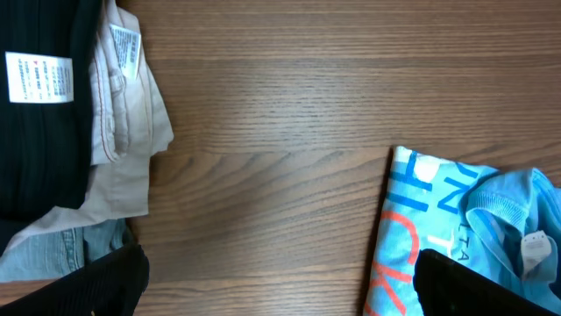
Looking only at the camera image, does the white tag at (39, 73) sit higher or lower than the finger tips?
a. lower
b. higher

b. higher

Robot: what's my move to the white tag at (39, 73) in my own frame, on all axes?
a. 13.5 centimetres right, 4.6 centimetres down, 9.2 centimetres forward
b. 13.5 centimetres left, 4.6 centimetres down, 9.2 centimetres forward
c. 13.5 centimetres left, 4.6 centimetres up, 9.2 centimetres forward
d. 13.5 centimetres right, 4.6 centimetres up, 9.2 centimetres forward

c. 13.5 centimetres left, 4.6 centimetres up, 9.2 centimetres forward

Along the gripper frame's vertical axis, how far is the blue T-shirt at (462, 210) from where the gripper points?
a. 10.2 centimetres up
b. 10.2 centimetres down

b. 10.2 centimetres down

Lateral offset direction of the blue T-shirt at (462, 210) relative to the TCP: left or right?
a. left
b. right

b. right

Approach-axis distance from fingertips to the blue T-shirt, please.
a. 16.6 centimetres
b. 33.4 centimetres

a. 16.6 centimetres

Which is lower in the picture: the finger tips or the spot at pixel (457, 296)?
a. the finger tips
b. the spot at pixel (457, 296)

b. the spot at pixel (457, 296)

